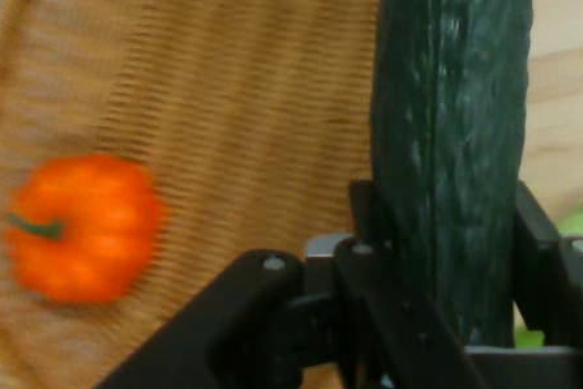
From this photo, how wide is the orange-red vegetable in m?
0.074 metres

